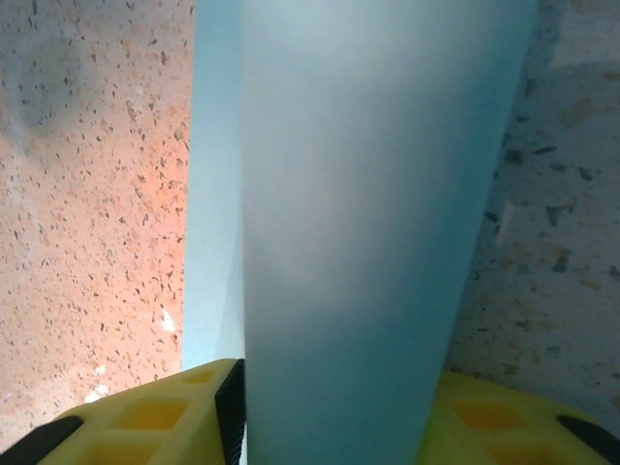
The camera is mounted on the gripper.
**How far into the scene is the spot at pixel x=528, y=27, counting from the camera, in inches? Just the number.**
2.5

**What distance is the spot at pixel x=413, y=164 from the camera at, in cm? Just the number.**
6.7

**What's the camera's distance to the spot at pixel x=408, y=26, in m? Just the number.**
0.064

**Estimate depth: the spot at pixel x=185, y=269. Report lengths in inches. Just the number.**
4.9

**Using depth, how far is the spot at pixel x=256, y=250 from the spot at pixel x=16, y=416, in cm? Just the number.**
25.5

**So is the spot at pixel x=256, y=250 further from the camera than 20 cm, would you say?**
no

